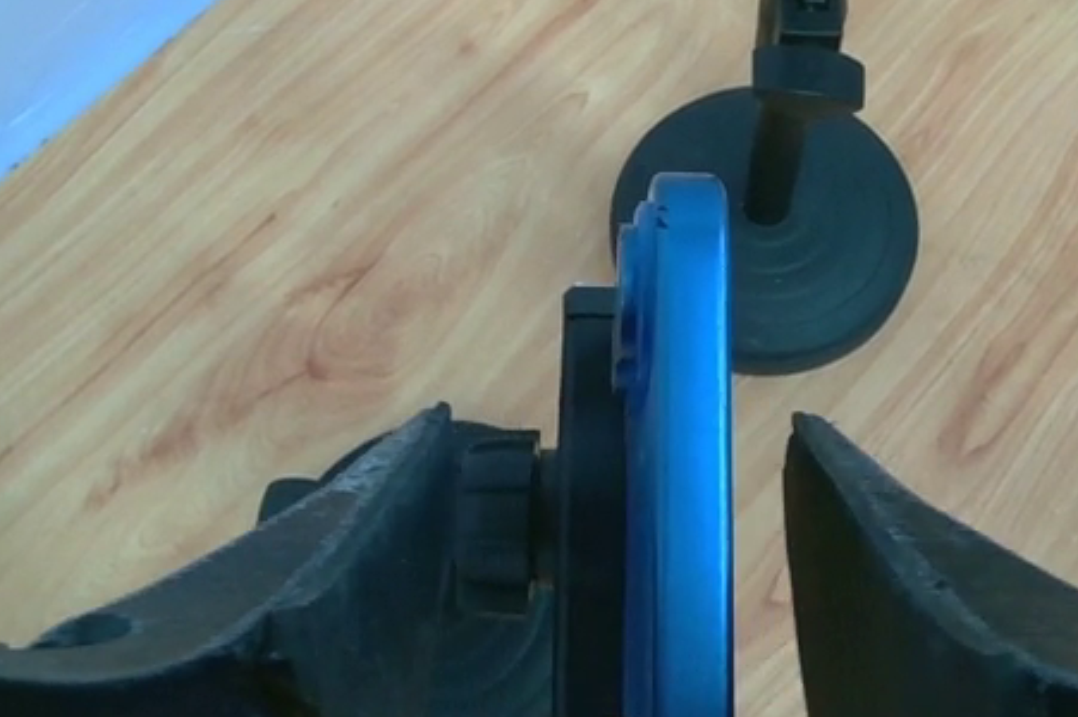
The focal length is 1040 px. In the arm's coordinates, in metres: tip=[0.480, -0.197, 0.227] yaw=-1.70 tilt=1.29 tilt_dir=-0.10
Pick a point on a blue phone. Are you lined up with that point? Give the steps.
Blue phone: pixel (672, 371)
Going straight down, the gripper lands at: (620, 431)
Gap right in the image: about 0.009 m
Gap up in the image: about -0.008 m, after correcting for the viewing angle (in raw pixels, the point is above the landing spot)
Image right, in the arm's axes = (cos(yaw), sin(yaw)) = (cos(-1.70), sin(-1.70)) = (-0.129, -0.992)
Image up, in the arm's axes = (-sin(yaw), cos(yaw)) = (0.992, -0.129)
Move = gap right * image right + gap up * image up = 0.009 * (-0.129, -0.992) + (-0.008) * (0.992, -0.129) = (-0.009, -0.008) m
Goal = tip + move = (0.480, -0.197) + (-0.009, -0.008) = (0.471, -0.205) m
Length of the move = sqrt((-0.009)^2 + (-0.008)^2) = 0.012 m
Lined up (within 0.02 m)? 0.012 < 0.02, so yes
